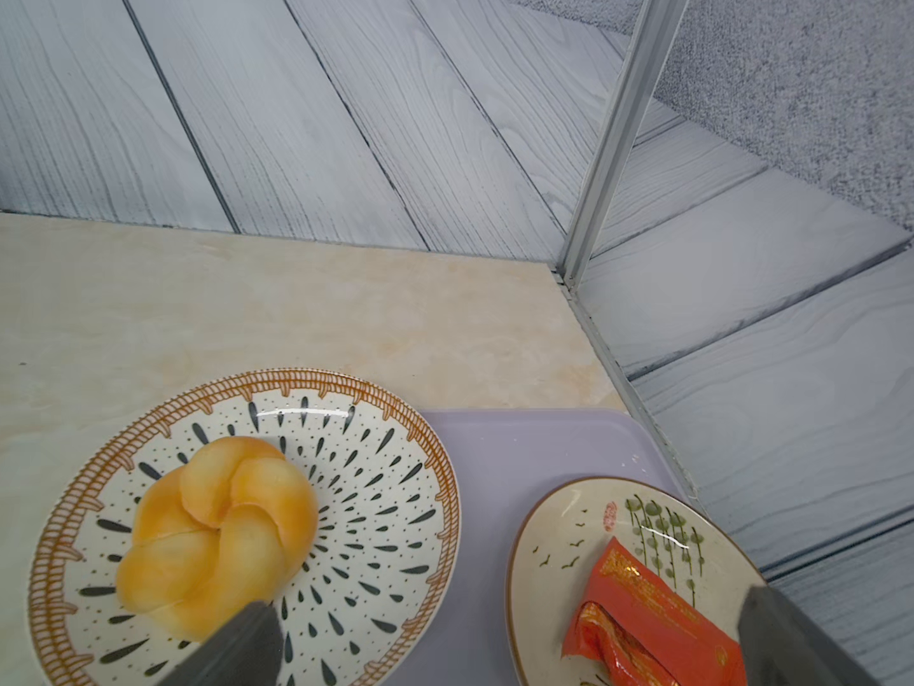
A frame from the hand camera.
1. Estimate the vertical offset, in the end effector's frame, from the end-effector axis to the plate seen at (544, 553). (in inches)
5.1 down
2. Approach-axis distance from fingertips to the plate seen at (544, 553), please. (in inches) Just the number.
5.1
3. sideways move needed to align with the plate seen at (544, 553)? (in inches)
1.3 right
